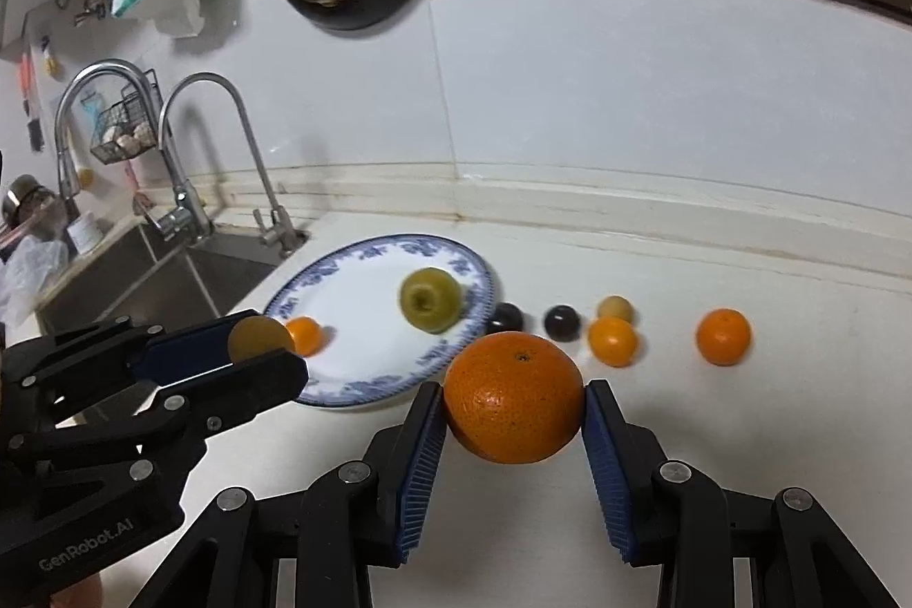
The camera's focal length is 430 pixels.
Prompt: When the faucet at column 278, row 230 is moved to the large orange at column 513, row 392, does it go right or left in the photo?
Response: right

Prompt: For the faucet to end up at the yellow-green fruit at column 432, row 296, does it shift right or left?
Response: right

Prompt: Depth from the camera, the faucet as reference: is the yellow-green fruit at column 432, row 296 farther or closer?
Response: closer

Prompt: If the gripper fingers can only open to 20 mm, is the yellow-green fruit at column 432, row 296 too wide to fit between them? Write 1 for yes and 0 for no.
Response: 1

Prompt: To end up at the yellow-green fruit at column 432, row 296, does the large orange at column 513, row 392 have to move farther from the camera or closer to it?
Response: farther

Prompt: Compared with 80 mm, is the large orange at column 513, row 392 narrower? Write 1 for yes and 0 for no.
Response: 1

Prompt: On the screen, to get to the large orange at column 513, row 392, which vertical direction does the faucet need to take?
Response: down

